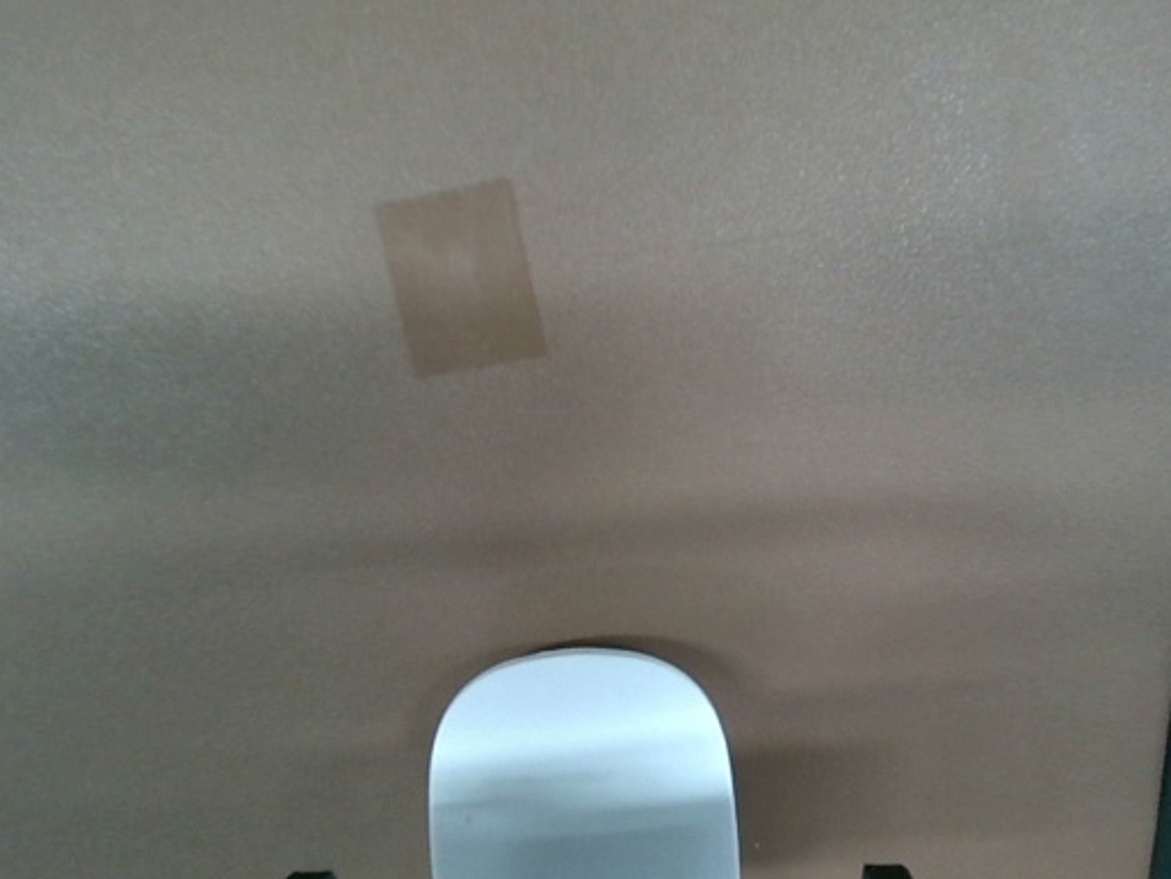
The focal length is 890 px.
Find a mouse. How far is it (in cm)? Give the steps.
Position in the image: (590, 873)
Endpoints: (432, 868), (738, 868)
Size in pixels = 738 - 432 = 306 px
Physical size ≈ 5.9 cm
Distance from the camera = focal length · physical size / size in pixels = 890 · 5.9 / 306 = 17.2 cm
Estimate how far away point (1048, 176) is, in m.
0.152
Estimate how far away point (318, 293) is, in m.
0.154
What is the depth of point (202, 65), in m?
0.143
